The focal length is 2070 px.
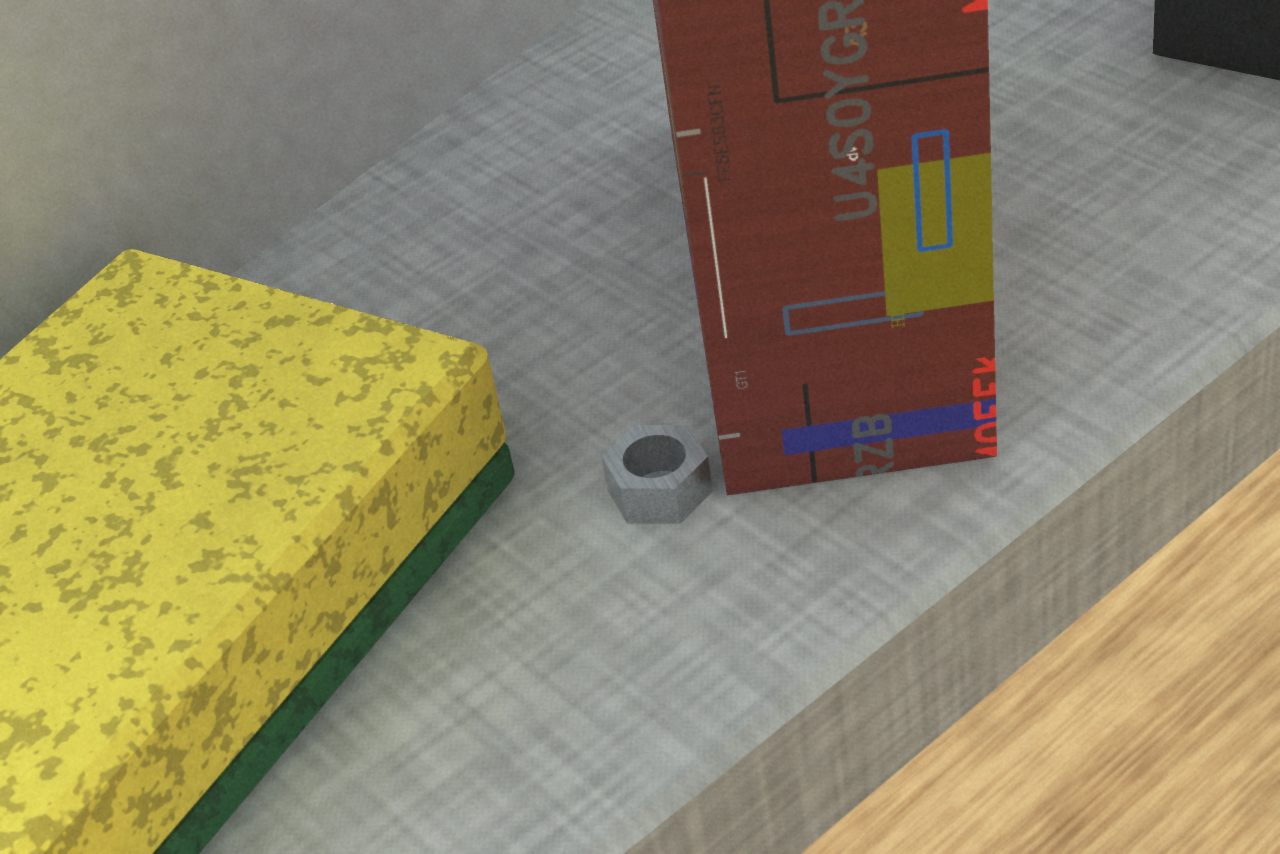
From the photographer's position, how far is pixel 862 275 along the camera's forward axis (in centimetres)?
25.9

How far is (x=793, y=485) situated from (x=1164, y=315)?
0.06m

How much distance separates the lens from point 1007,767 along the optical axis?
1.38 meters

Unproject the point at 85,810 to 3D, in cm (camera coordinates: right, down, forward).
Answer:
(-6.1, 4.2, 22.7)

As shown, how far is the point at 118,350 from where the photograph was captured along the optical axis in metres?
0.28

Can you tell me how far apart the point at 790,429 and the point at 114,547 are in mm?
88

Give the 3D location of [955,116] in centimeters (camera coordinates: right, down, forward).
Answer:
(3.7, -3.7, 24.5)

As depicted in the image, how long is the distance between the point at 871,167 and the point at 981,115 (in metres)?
0.01

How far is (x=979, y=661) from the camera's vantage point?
28.1 cm

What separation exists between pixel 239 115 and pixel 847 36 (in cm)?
12.6

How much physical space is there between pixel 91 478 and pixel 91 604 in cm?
2.3

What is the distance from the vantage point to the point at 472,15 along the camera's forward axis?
36.5cm

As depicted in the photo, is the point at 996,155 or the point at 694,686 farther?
the point at 996,155

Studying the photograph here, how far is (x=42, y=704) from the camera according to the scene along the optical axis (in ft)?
0.78

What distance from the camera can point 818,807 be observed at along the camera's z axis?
0.27 metres

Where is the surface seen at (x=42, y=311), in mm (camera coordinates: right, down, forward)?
(-89, -17, 309)

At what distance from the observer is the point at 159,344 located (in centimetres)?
28.5

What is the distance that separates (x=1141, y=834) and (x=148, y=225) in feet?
3.66

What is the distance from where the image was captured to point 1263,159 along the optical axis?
1.067 ft

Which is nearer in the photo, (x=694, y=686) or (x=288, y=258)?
(x=694, y=686)

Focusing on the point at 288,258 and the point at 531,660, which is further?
the point at 288,258
